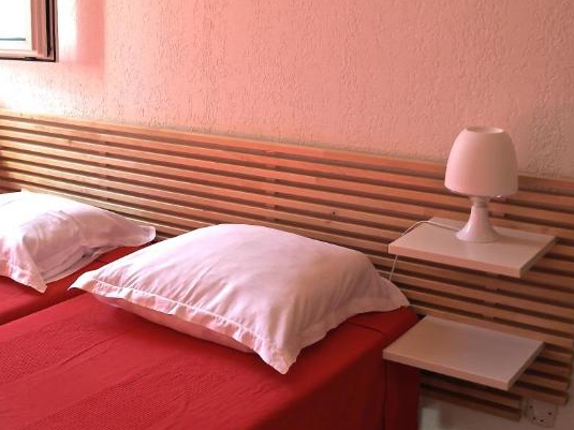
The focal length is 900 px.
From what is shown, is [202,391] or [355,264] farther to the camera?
[355,264]

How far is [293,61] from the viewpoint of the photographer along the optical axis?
8.97 ft

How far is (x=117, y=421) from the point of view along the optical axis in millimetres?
1934

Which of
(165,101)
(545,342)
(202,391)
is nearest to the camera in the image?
(202,391)

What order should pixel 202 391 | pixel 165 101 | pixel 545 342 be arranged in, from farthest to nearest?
pixel 165 101 → pixel 545 342 → pixel 202 391

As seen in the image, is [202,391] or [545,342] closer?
[202,391]

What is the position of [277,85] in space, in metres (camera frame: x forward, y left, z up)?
(2.78, 0.03, 0.40)

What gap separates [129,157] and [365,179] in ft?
2.99

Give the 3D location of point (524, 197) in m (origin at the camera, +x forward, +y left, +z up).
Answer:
(2.42, -0.62, 0.04)

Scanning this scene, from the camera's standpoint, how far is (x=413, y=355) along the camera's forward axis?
2345mm

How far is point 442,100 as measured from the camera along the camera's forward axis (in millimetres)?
2520

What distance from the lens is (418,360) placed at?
232 centimetres

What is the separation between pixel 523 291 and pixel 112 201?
58.3 inches

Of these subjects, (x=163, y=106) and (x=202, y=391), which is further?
(x=163, y=106)

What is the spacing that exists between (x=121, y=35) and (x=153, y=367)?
4.40 feet

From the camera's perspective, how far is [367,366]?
2.34 meters

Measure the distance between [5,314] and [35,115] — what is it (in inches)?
40.7

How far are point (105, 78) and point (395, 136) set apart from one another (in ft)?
3.66

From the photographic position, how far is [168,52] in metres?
2.97

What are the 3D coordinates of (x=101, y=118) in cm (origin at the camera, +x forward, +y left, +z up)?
(319, 67, 35)

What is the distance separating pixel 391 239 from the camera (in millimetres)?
2615

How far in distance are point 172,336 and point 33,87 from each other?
1.42 metres

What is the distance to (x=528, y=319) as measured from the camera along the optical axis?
2.47 metres
